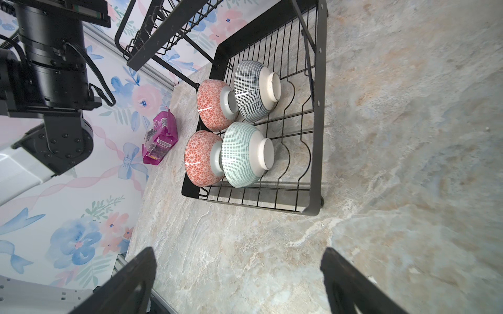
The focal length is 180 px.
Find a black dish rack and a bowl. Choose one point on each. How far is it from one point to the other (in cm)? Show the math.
Black dish rack: at (275, 40), depth ≈ 45.6 cm
Bowl: at (247, 149), depth ≈ 28.1 cm
Gap across the image ≈ 28.2 cm
Depth gap = 45.6 − 28.1 = 17.5 cm
Distance = √(gap across the image² + depth gap²) = √(28.2² + 17.5²) = 33.2 cm
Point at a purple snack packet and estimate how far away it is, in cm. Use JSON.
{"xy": [161, 136], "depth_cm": 61.4}
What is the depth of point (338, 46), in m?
0.344
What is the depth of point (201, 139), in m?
0.357
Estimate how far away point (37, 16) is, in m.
0.194
